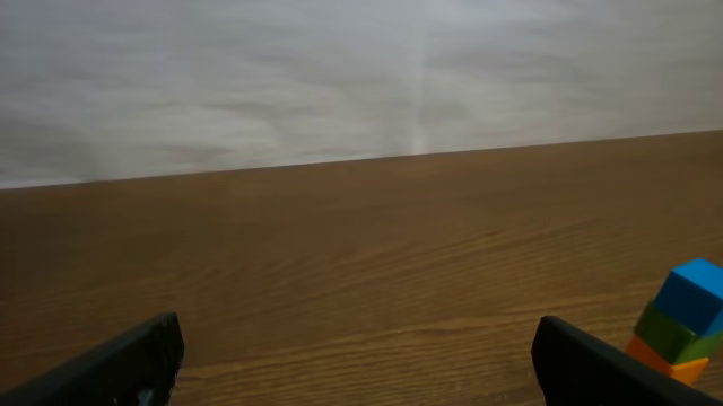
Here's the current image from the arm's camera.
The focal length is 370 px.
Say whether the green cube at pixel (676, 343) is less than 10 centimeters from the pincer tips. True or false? False
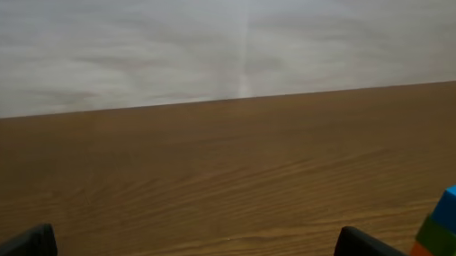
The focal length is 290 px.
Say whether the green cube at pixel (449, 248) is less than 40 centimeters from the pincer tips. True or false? True
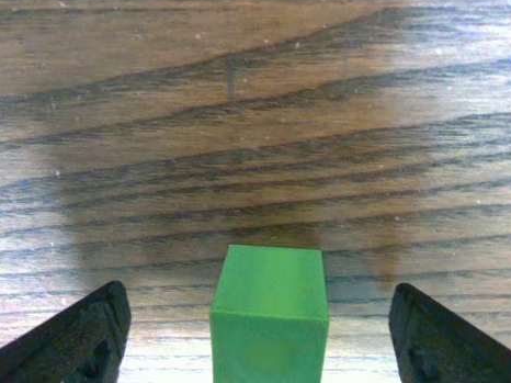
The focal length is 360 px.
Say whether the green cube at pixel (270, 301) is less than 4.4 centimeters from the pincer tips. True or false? True
